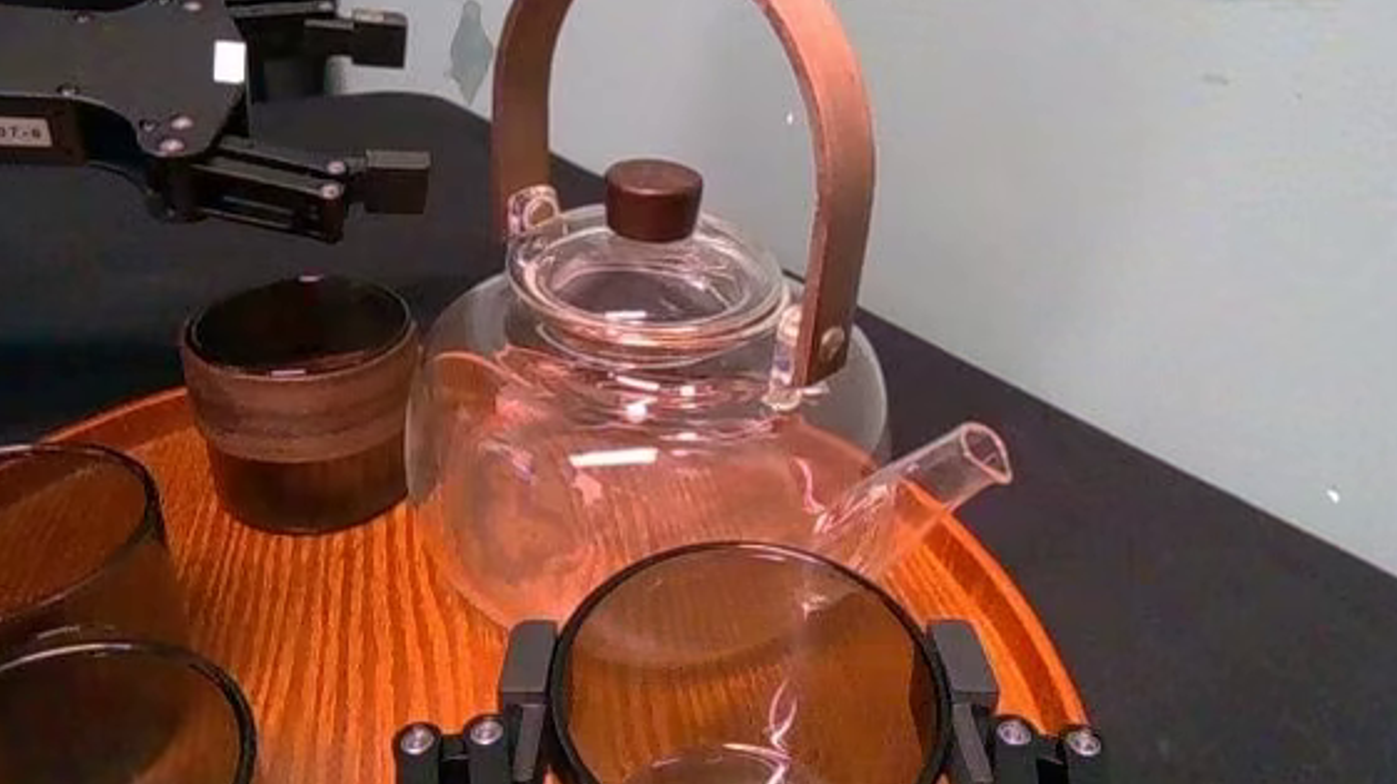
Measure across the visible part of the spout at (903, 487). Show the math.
Real span ~ 1.9 cm
Opposite edges: (888, 465), (931, 526)
Apparent span = sqrt((931 - 888)**2 + (526 - 465)**2) = 75 px
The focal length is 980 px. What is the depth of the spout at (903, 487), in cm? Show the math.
Distance = focal length * real span / apparent span = 980 * 1.9 / 75 = 24.8 cm
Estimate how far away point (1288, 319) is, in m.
0.353
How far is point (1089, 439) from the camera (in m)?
0.402
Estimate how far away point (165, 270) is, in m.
0.487
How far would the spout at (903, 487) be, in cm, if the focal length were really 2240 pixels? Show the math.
Distance = focal length * real span / apparent span = 2240 * 1.9 / 75 = 56.7 cm
